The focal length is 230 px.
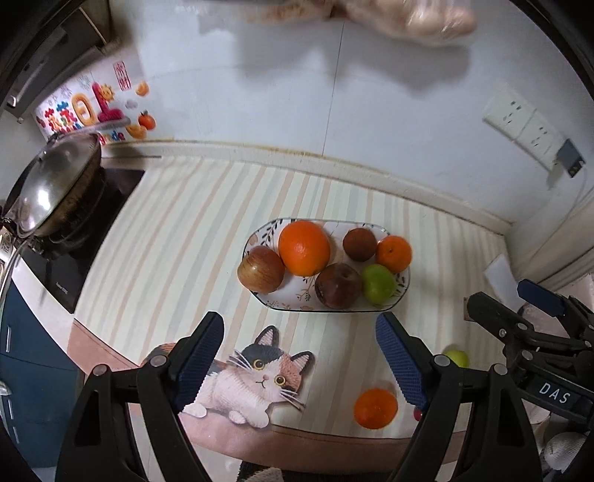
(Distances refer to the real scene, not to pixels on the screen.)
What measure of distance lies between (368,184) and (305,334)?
33.7cm

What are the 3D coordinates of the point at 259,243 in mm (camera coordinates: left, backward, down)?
(65, -376, -13)

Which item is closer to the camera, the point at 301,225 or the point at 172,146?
the point at 301,225

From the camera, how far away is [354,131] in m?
0.371

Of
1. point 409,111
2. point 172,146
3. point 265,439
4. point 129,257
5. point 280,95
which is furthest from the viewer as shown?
point 172,146

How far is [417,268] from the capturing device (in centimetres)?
39.1

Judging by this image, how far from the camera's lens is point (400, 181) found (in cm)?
43.5

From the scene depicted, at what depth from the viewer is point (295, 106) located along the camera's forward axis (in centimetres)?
35.0

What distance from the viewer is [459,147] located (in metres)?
0.318

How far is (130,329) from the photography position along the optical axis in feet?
1.008

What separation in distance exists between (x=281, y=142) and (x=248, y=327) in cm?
36.1

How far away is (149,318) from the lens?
321 millimetres

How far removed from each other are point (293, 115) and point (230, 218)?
230mm

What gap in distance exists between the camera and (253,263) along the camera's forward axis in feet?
0.963

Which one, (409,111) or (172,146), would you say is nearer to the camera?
(409,111)

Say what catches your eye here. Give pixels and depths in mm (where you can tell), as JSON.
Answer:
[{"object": "green fruit", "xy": [378, 283], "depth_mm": 314}, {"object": "oval patterned plate", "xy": [293, 302], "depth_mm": 337}, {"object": "black stove", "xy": [70, 255]}, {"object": "brown fruit", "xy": [359, 244], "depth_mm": 346}, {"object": "lidded wok", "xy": [52, 185]}]

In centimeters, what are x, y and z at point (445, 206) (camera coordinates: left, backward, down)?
(-34.7, -44.9, -10.6)

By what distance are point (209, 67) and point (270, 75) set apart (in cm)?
12.0
